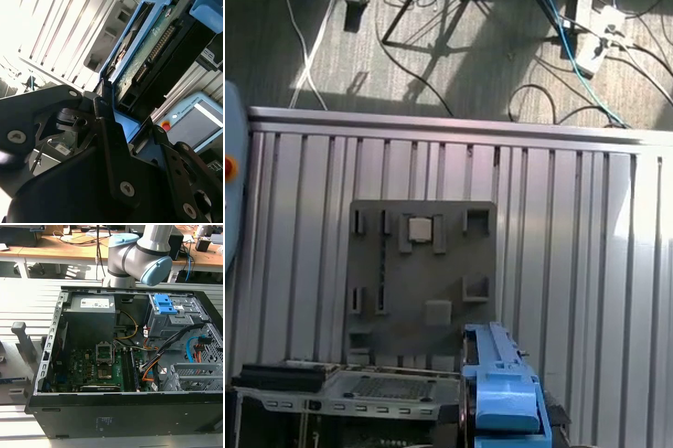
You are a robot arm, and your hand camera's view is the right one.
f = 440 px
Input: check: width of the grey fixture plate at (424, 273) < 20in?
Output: yes
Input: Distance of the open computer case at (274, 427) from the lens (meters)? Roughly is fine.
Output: 0.58m
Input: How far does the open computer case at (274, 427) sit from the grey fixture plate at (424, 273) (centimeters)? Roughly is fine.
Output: 29cm
